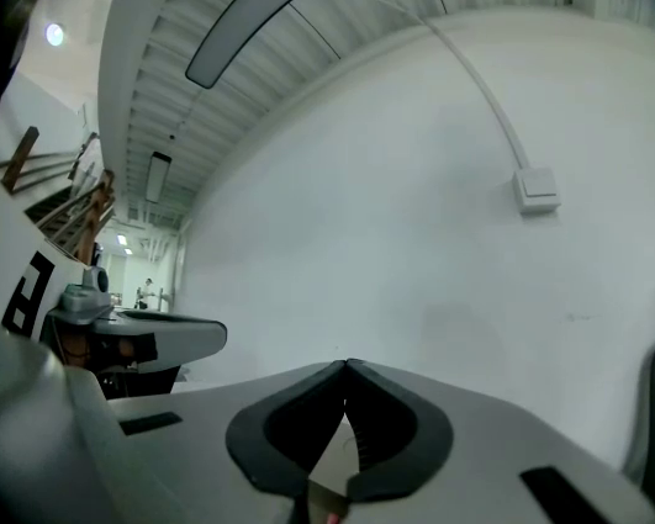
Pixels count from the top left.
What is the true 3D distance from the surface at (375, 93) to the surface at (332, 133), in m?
Roughly 0.176 m in a straight line.

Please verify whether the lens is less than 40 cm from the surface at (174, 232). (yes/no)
No

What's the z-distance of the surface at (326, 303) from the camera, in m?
It's roughly 0.396 m from the lens.

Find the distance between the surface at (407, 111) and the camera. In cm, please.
It's 35.6 cm away.

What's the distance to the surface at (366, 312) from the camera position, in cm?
About 35.1 cm.

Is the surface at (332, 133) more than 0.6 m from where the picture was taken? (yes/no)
No

